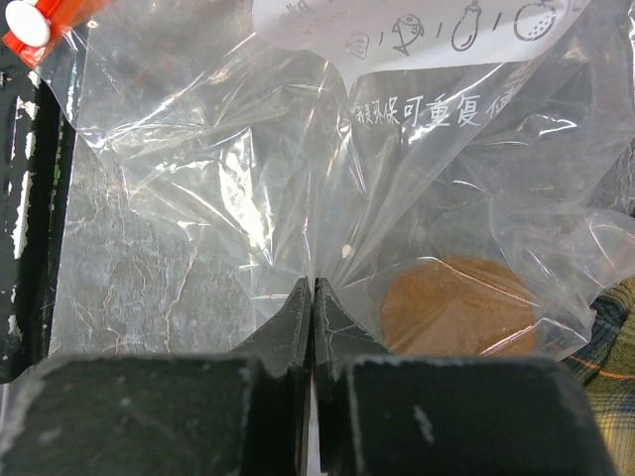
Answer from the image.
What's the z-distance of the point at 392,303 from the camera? I'd say 19.5 centimeters.
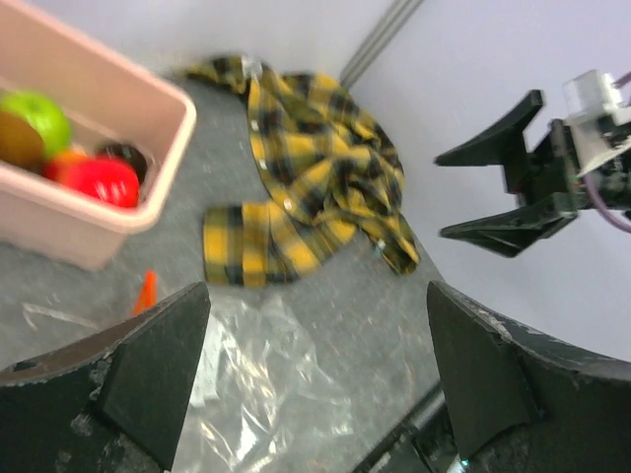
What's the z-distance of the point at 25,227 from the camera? I'd say 35.8 centimeters.
